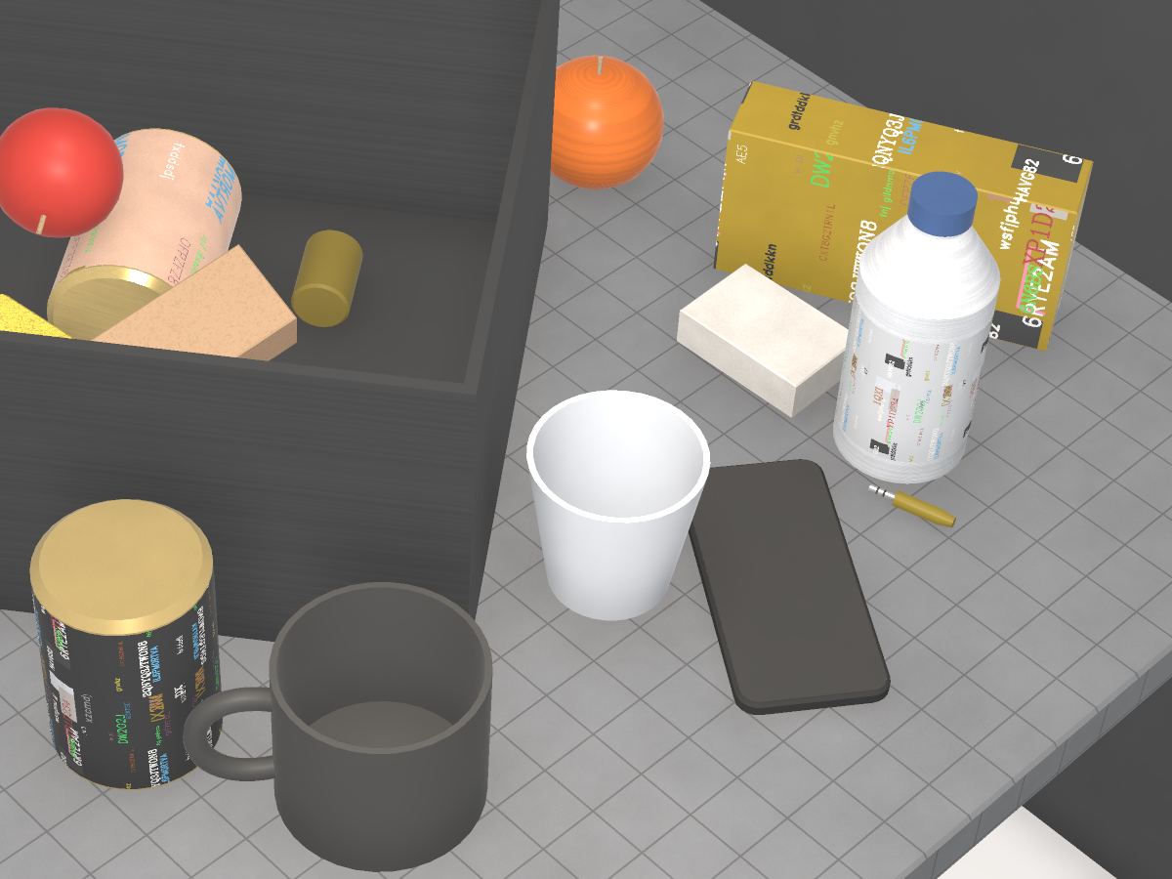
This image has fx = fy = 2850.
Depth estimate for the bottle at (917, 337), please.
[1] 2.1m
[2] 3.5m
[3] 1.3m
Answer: [3]
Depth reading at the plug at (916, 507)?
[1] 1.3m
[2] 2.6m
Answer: [1]
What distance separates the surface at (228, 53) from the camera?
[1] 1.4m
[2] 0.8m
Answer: [1]
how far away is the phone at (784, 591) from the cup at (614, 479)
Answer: 0.1m
